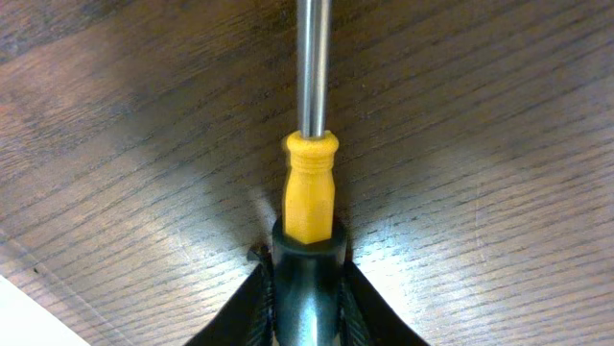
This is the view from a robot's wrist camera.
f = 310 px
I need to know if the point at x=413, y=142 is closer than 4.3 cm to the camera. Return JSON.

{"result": false}

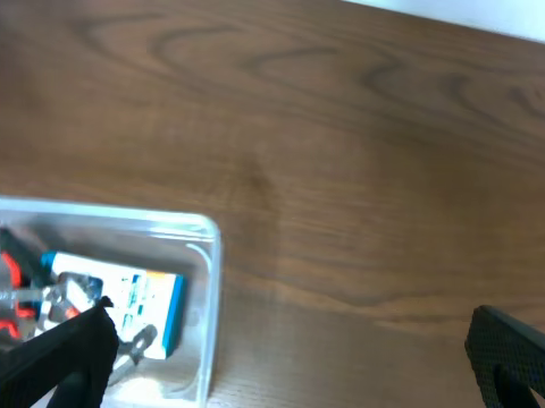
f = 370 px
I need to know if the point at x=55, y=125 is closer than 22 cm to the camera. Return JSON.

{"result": false}

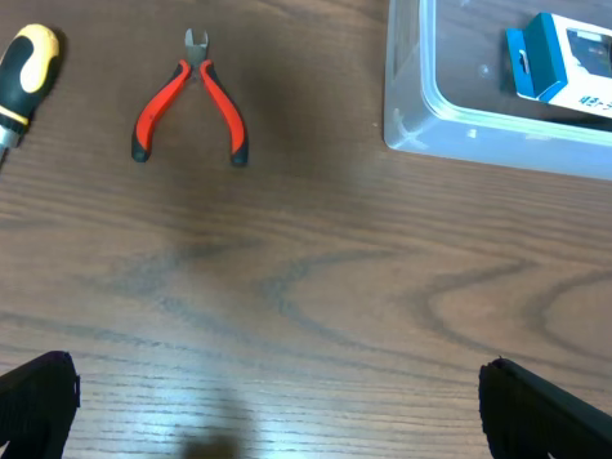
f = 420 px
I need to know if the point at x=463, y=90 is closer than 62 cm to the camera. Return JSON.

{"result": true}

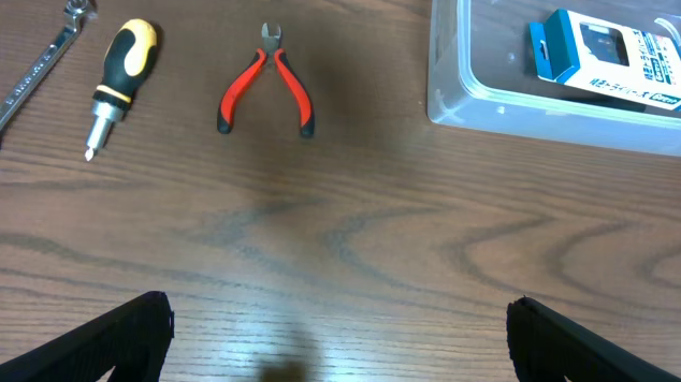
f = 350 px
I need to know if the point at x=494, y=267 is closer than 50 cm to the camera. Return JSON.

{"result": true}

